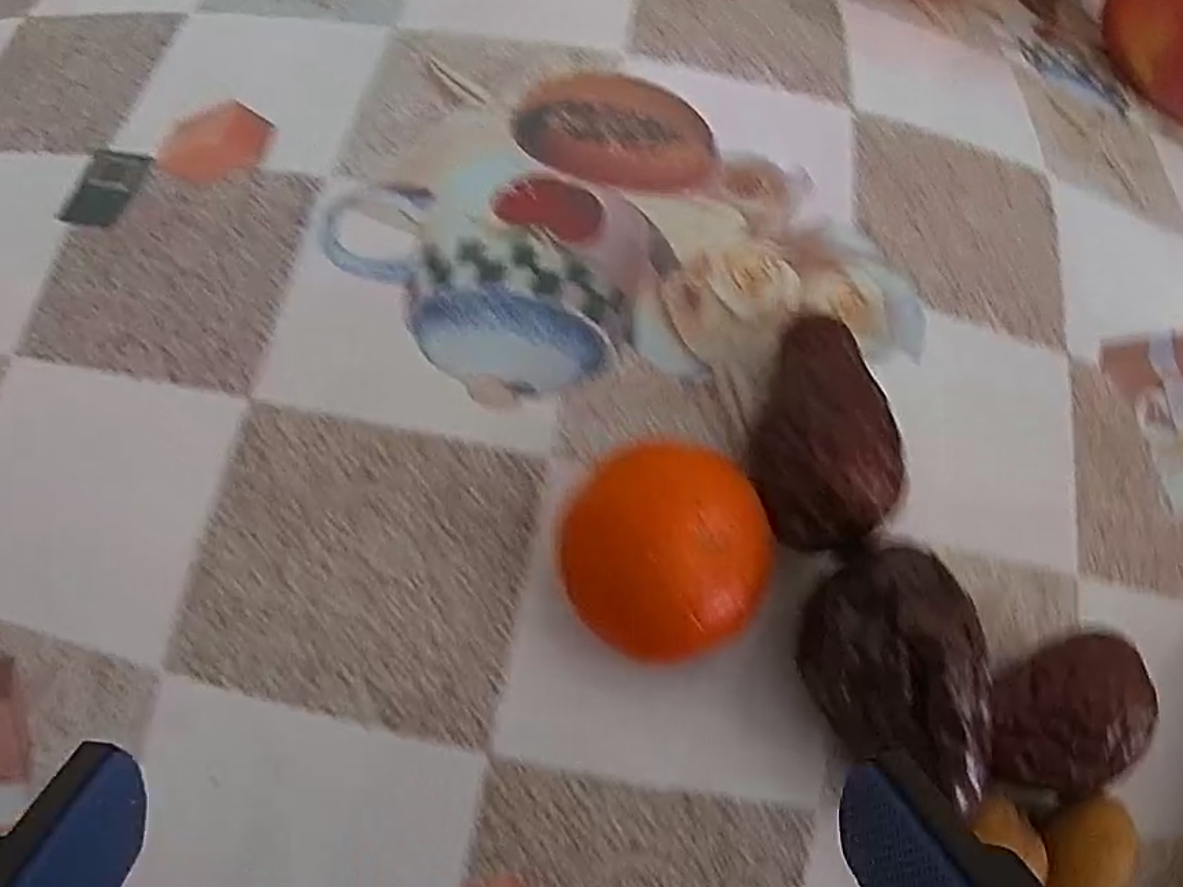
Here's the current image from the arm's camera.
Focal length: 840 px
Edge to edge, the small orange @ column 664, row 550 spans four centimetres.
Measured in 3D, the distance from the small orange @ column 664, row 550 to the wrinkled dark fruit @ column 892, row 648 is four centimetres.
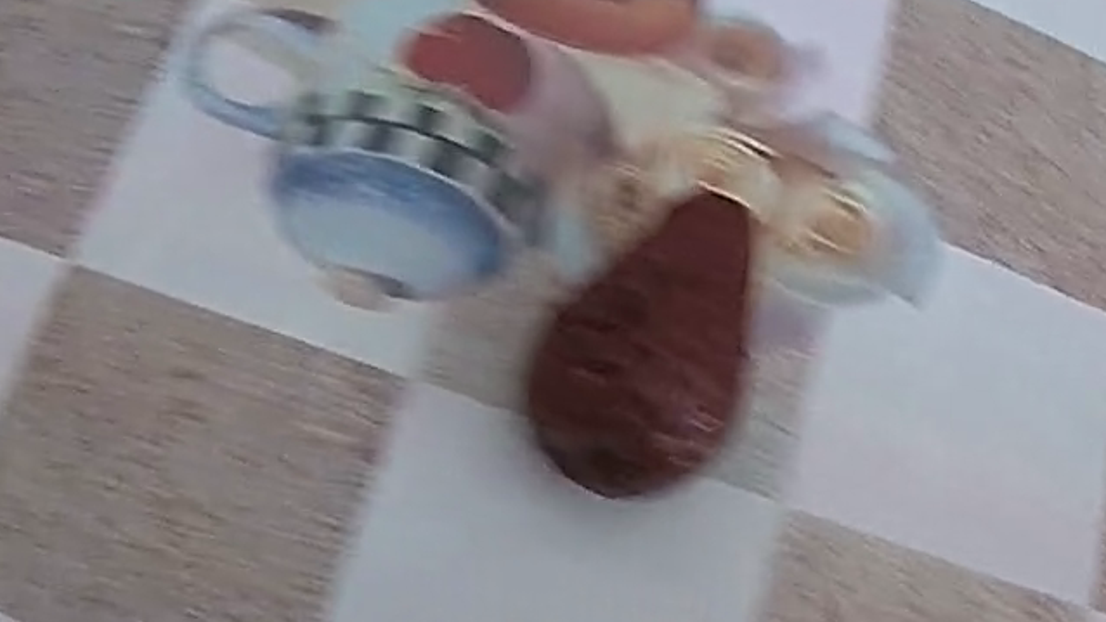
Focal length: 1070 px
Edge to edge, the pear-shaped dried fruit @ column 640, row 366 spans four centimetres.
